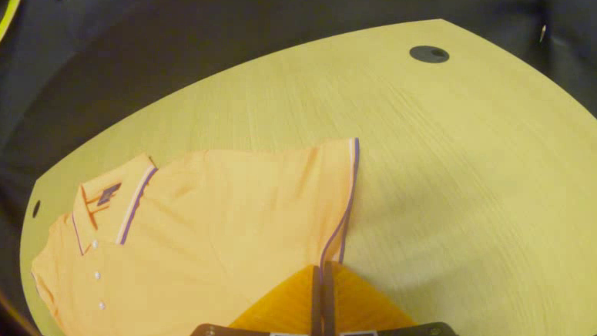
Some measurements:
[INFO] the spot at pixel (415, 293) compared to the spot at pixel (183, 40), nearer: The spot at pixel (415, 293)
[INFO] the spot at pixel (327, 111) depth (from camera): 22.7 centimeters
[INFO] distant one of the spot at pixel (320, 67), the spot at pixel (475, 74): The spot at pixel (320, 67)
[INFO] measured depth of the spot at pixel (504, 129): 15.6 centimeters
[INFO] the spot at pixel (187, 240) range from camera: 18.0 centimeters
